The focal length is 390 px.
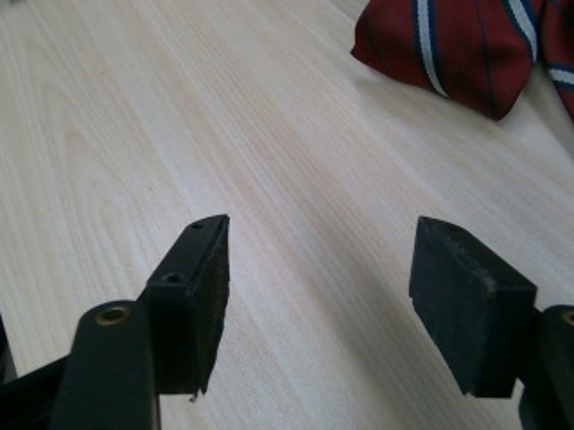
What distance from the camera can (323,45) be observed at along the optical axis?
0.178 meters

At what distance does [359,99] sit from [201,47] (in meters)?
0.089

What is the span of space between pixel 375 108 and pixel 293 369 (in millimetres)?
109

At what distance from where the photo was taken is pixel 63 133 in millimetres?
207

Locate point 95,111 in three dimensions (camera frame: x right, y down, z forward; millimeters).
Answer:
(-102, -55, 205)

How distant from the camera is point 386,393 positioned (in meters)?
0.132

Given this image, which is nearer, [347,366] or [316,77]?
[347,366]

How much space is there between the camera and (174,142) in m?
0.186

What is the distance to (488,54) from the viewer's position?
0.133m

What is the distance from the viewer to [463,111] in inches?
6.00

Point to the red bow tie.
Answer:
[485,54]

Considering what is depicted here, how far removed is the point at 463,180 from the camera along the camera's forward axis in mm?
145

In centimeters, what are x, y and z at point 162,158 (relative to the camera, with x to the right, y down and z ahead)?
(-5.9, -2.7, 18.5)

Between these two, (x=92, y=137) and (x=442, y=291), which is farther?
(x=92, y=137)

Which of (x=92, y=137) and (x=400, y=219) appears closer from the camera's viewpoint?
(x=400, y=219)

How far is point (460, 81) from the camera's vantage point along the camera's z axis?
0.139m

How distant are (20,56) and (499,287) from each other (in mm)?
285

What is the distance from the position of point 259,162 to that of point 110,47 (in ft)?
0.401
